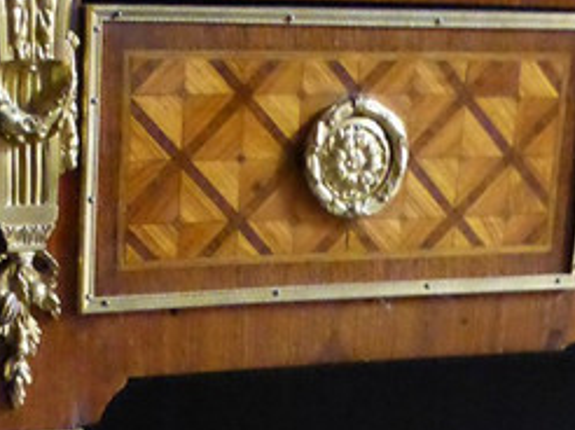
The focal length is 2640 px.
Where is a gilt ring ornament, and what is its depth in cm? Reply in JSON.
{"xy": [356, 157], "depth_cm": 141.3}
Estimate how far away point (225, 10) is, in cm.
136.2
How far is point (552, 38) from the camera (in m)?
1.445
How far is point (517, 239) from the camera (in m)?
1.477
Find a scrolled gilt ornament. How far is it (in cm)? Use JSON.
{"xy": [26, 136], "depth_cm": 132.4}
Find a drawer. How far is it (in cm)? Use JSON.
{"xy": [333, 153], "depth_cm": 140.8}
